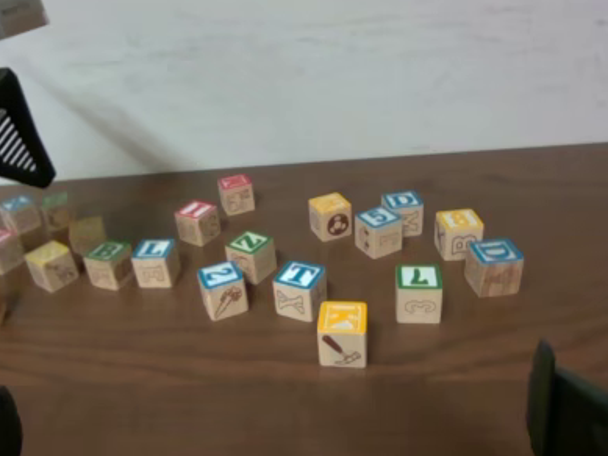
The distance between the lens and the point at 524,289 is 38.3 cm.
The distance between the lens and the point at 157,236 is 49.2 cm.
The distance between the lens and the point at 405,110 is 58.8 cm.
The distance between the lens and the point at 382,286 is 39.9 cm.
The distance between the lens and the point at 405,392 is 30.7 cm.
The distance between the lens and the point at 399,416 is 29.3 cm.
